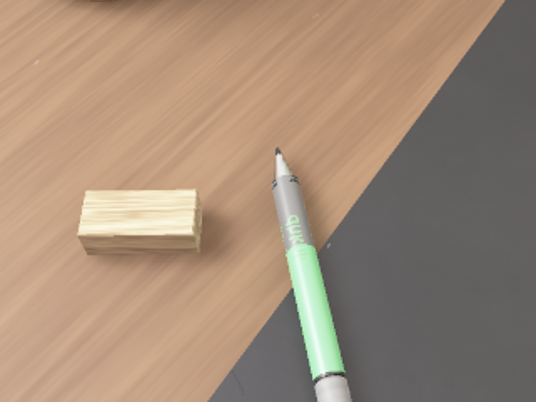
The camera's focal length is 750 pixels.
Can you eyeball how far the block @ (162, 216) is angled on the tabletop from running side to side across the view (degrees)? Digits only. 2
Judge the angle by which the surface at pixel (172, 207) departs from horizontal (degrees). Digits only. 0
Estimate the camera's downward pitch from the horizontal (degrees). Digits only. 54
